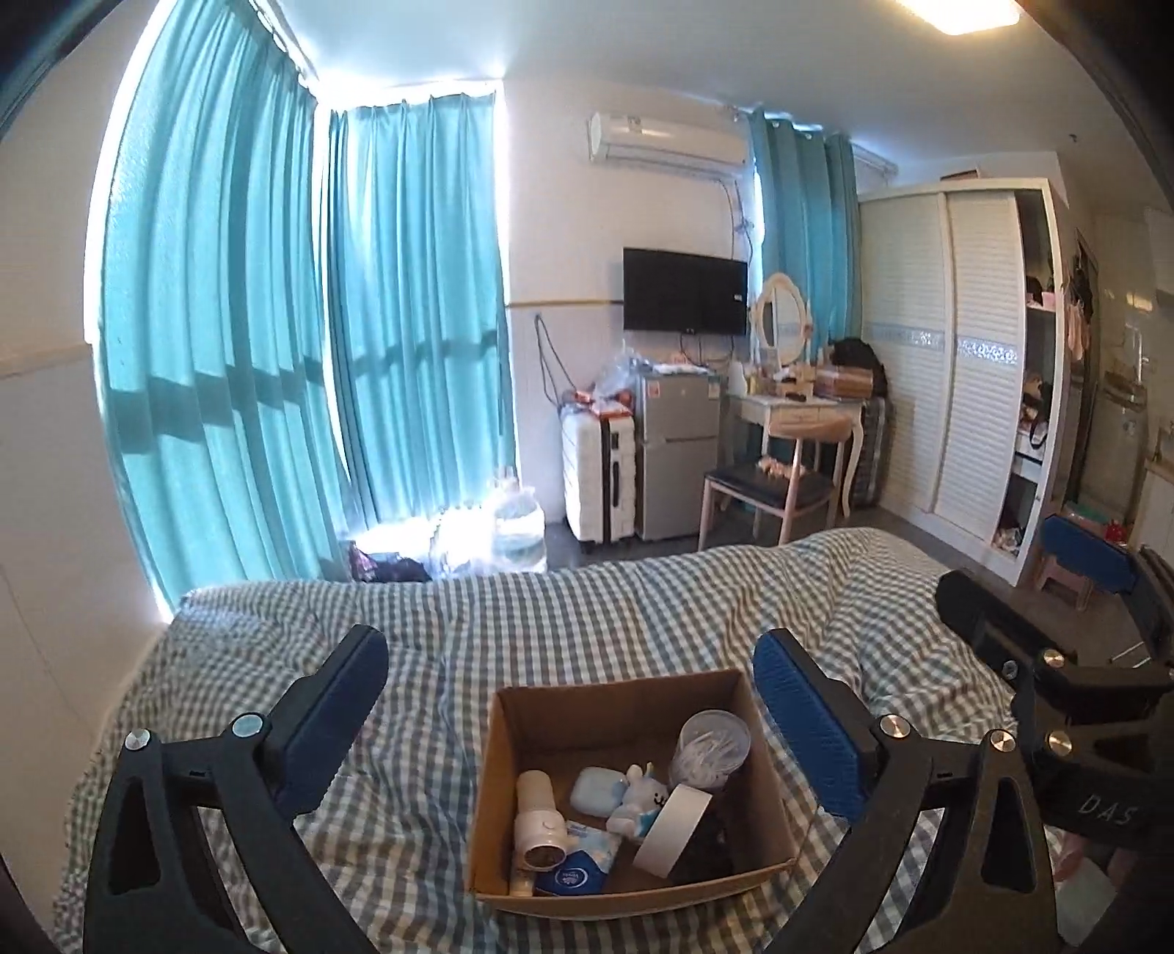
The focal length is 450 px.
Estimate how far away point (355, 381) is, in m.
2.08
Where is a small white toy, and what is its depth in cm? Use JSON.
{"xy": [637, 797], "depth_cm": 31.9}
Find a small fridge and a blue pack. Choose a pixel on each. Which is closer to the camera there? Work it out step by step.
Small fridge: pixel (676, 451), depth ≈ 207.0 cm
Blue pack: pixel (577, 878), depth ≈ 27.0 cm
Comparison: 27.0 < 207.0
Closer: blue pack
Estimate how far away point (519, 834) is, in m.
0.29
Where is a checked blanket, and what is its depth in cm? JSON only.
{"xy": [588, 617], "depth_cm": 59.9}
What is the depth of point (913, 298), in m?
1.91
